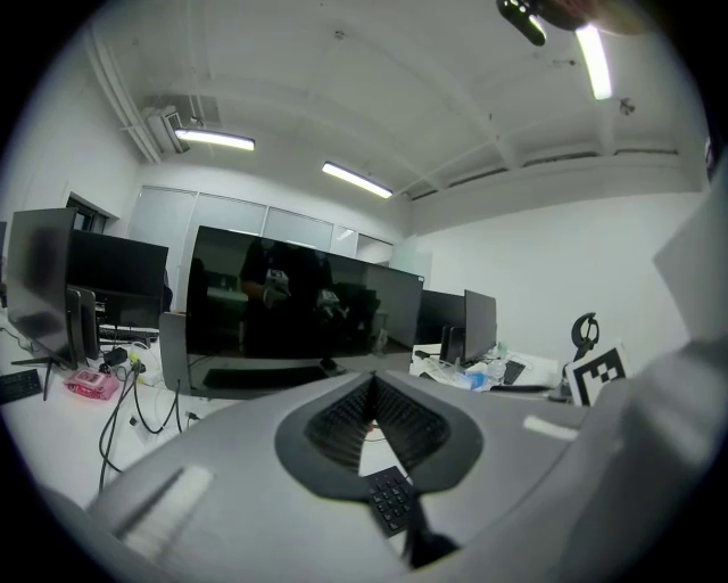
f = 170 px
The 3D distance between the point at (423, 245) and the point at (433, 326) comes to 263 centimetres.
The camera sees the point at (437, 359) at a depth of 97 centimetres.
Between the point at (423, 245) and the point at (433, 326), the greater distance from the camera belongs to the point at (423, 245).
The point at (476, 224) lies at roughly 244 centimetres from the camera.
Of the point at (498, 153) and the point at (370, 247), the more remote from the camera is the point at (370, 247).
